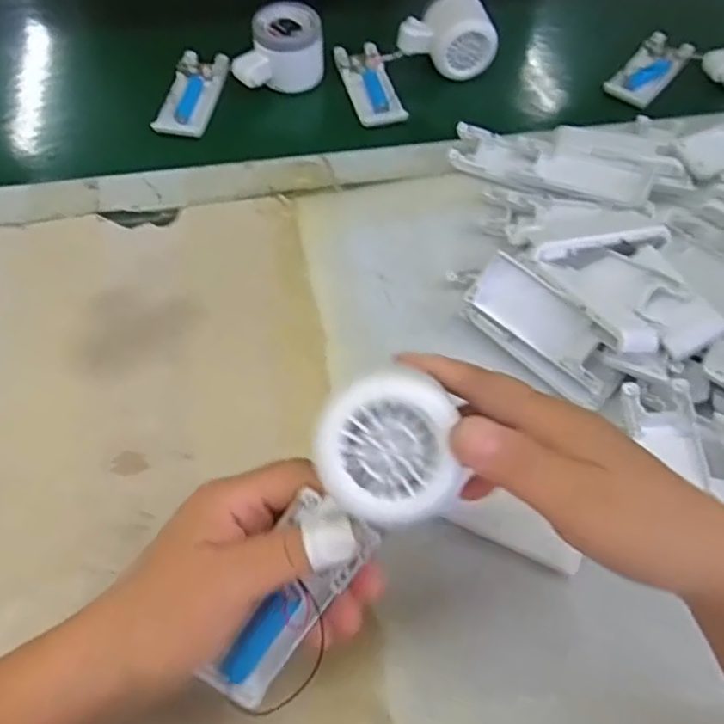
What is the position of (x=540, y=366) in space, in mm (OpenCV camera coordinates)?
(117, 3, 424)

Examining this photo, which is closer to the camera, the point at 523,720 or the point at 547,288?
the point at 523,720

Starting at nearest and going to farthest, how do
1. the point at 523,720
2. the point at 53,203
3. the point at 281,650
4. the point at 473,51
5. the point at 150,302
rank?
the point at 281,650 < the point at 523,720 < the point at 150,302 < the point at 53,203 < the point at 473,51

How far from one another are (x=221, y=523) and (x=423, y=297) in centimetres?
25.8

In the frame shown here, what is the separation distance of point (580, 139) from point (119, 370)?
39.5 cm

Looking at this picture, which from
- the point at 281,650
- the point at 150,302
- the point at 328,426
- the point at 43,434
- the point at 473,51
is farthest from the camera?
the point at 473,51

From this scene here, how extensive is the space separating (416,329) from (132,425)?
0.647 ft

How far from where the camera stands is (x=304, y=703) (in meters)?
0.333

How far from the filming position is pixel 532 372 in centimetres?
42.7

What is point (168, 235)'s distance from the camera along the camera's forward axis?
49.2 cm

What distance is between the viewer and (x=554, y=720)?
0.339 metres

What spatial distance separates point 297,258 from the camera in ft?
1.558

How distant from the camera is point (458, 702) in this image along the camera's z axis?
13.41 inches

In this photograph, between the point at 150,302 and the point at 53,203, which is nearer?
the point at 150,302

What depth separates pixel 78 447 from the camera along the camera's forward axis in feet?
1.297

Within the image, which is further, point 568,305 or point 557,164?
point 557,164

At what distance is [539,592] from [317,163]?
1.210ft

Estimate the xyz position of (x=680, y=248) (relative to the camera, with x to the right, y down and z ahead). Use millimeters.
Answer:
(226, -80, 458)

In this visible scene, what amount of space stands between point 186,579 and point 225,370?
8.07 inches

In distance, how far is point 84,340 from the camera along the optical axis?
43.4 centimetres

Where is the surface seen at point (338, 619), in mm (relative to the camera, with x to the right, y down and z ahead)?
(-10, 113, 282)

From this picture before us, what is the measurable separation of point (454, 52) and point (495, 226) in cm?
19.7

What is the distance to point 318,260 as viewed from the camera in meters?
0.474
